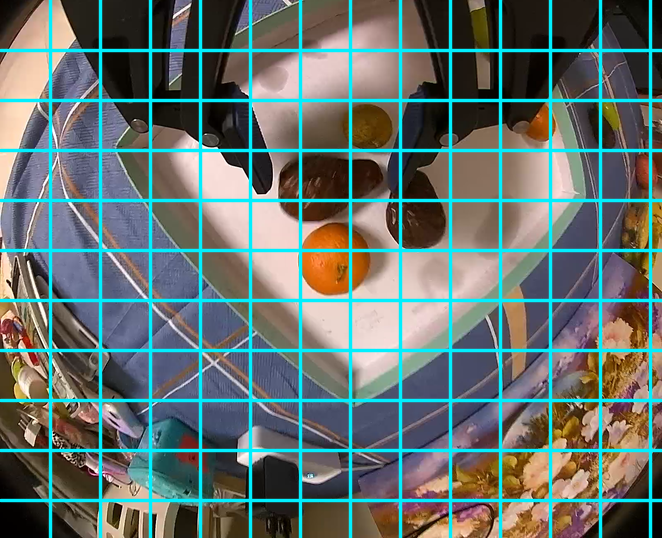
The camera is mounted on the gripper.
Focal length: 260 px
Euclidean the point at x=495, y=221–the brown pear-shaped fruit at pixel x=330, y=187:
14.2 cm
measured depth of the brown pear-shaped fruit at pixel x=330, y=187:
11.6 cm
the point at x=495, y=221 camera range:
17.1 cm
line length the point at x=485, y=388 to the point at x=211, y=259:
33.3 cm
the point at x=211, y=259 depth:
13.3 cm
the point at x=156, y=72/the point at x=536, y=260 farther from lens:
The point at x=536, y=260
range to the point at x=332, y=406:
20.2 cm
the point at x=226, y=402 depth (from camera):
18.5 cm
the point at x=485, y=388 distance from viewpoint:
24.6 cm
